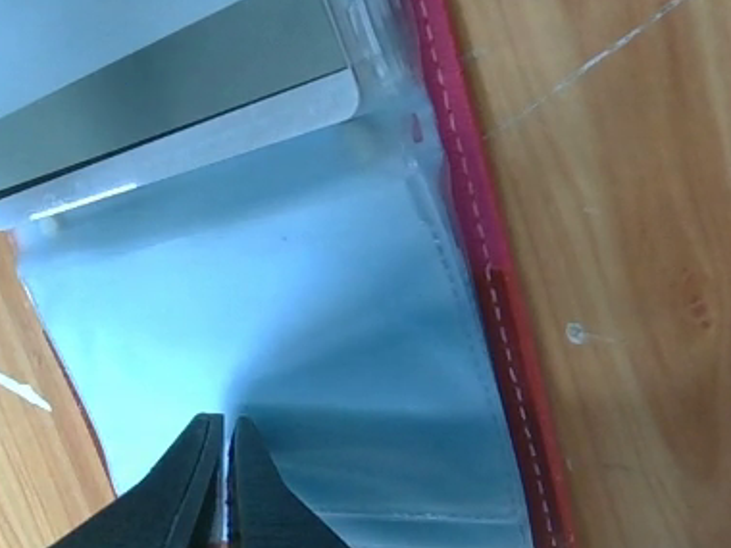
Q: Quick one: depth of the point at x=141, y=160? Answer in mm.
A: 127 millimetres
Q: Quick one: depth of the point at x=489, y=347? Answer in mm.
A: 118 millimetres
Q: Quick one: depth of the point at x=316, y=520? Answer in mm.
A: 92 millimetres
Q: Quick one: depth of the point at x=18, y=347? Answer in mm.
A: 185 millimetres
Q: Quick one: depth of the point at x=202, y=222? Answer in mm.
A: 131 millimetres
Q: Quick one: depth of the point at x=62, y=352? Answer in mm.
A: 163 millimetres
